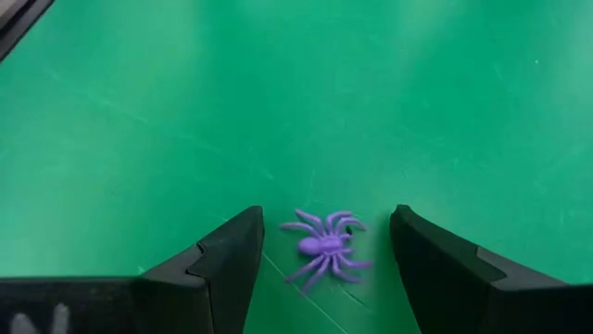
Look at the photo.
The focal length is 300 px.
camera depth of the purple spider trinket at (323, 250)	10.7 cm
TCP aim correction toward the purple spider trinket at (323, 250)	0.2 cm left, 0.9 cm down
